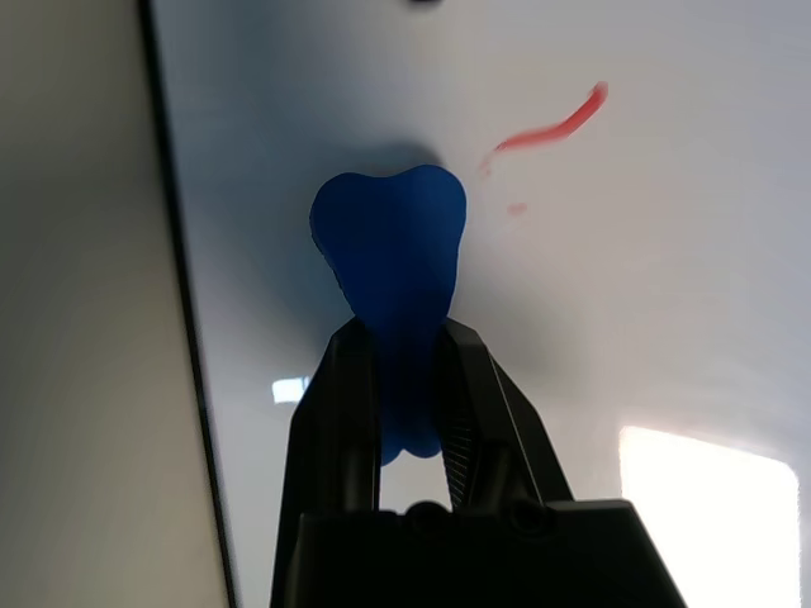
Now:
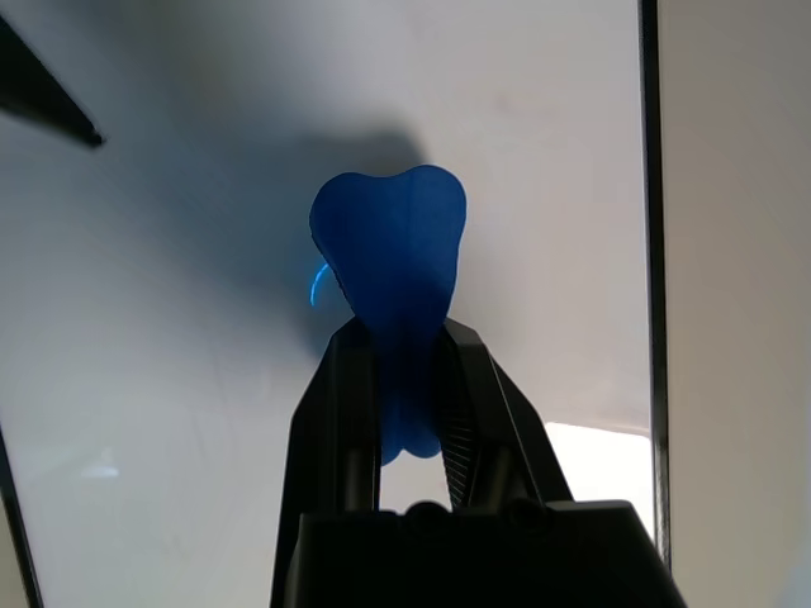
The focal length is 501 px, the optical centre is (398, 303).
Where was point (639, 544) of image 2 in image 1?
on the gripper
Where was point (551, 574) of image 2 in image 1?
on the gripper
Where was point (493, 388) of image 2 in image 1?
on the gripper
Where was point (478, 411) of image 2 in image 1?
on the gripper
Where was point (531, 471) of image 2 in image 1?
on the gripper
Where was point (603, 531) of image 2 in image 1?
on the gripper
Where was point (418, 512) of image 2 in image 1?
on the gripper
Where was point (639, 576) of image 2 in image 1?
on the gripper
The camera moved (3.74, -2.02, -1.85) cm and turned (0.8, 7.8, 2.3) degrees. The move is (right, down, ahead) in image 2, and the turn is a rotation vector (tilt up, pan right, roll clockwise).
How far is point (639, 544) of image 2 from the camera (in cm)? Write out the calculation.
Same point in image 1: it moves with the camera, so can't triangulate
Estimated depth ≈ 6.5 cm
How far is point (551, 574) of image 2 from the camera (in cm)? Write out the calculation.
Same point in image 1: it moves with the camera, so can't triangulate
Estimated depth ≈ 6.0 cm
